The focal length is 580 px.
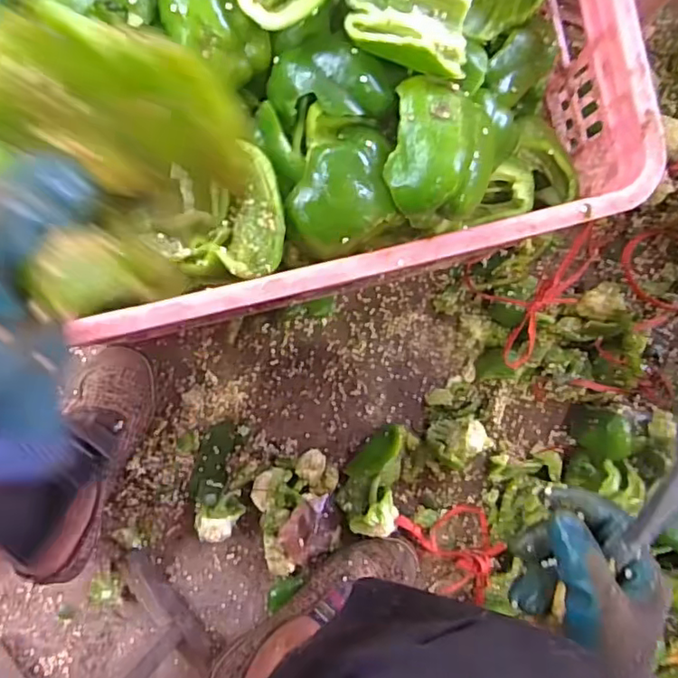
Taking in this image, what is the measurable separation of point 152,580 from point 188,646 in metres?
0.08

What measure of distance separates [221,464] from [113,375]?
15.4 cm

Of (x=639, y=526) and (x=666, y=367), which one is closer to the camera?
(x=639, y=526)

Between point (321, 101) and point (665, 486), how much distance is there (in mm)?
316

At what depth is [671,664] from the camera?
673 millimetres

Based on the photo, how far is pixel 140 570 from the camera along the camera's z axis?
25.37 inches

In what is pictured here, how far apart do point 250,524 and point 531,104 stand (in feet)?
1.72

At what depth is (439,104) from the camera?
0.37 m

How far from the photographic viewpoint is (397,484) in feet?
2.22

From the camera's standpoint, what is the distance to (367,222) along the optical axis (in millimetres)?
380

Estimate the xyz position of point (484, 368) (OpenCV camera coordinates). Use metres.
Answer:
(0.172, 0.035, 0.685)

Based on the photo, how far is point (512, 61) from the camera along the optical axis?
0.44m

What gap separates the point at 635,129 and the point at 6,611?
2.535ft

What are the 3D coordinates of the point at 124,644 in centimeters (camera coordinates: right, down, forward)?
(-24.1, 34.3, 65.2)

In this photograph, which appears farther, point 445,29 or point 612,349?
point 612,349

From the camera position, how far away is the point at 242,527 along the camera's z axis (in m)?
0.67

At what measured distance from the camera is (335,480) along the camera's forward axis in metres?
0.66

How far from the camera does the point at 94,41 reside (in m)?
0.20

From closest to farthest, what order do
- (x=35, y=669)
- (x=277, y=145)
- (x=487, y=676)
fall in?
(x=487, y=676) → (x=277, y=145) → (x=35, y=669)

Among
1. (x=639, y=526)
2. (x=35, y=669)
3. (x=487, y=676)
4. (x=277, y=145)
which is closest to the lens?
(x=487, y=676)

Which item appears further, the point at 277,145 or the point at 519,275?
the point at 519,275

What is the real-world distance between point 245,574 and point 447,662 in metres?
0.47

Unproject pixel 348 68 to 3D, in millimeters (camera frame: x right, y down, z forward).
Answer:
(6, -171, 367)
